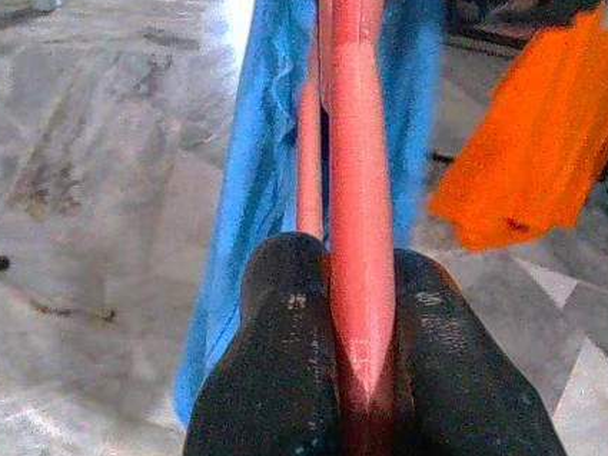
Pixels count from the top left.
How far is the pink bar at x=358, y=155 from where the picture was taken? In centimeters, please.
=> About 8.2cm
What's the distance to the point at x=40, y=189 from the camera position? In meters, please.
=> About 1.161m
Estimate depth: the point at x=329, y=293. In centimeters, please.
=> About 7.5cm
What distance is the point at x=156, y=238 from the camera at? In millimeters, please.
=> About 1109mm
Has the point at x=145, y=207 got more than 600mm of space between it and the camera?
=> Yes
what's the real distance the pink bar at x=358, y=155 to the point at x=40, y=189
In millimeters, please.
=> About 1204mm
